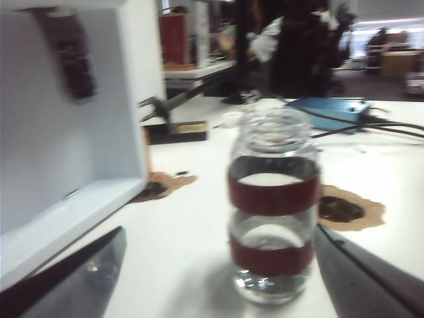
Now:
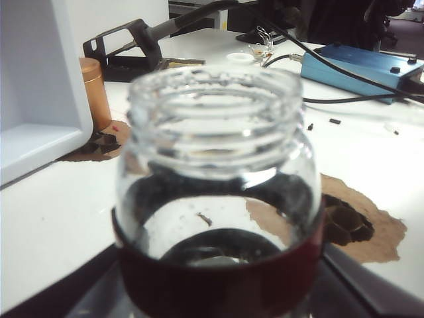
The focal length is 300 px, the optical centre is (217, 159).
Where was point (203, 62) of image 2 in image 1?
[206, 122]
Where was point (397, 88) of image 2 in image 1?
[357, 121]
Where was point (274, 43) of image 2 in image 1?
[253, 102]
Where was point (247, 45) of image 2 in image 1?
[233, 105]
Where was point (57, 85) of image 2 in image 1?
[128, 147]
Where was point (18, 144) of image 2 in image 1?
[98, 194]
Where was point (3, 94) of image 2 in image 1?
[88, 158]
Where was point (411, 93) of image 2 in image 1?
[367, 123]
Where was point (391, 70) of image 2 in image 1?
[348, 110]
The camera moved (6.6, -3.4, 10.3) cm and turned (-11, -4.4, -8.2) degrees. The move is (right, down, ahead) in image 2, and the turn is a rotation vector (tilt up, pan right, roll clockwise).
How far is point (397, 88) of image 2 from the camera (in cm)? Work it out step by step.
Same point in image 1: (357, 121)
Lens distortion: small
Without the rotation = (357, 121) rotated by (11, 4.4, 8.2) degrees = (401, 82)
Shift in y = 82 − 88 = -6 px, too small to triangulate
Estimated depth ≈ 38.4 cm
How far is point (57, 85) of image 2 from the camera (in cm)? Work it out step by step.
Same point in image 1: (128, 147)
Lens distortion: small
Without the rotation = (128, 147) rotated by (11, 4.4, 8.2) degrees = (157, 78)
Shift in x = 157 − 57 = 100 px
Pixels from centre = 157 − 217 = -60 px
Depth = (focal length × move right − pixels from centre × move ahead) / shift = (300 × 6.6 − (-60) × 10.3) / 100 = (1980 − (-618)) / 100 = 2598 / 100 = 26.0 cm
